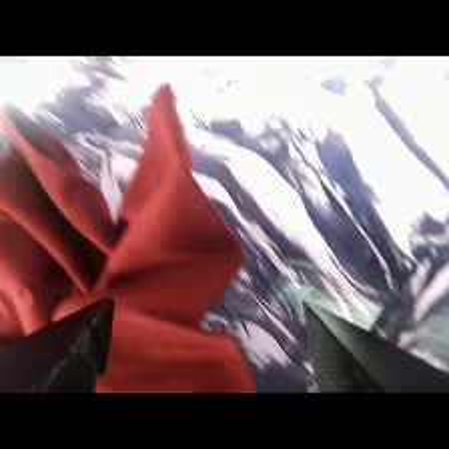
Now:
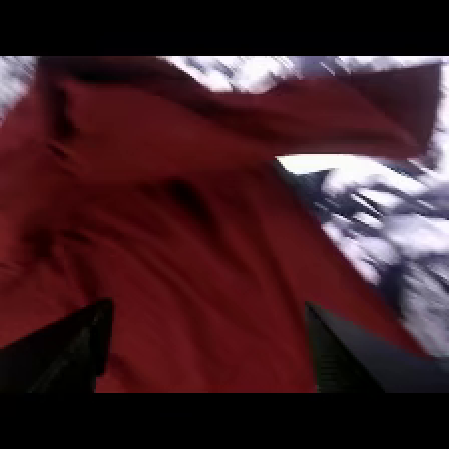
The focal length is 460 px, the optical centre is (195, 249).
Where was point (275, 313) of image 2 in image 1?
out of view
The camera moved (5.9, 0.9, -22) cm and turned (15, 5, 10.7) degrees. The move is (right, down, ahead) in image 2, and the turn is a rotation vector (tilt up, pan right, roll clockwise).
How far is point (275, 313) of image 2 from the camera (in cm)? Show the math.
Same point in image 1: out of view, so can't triangulate
Depth ≈ 34.1 cm
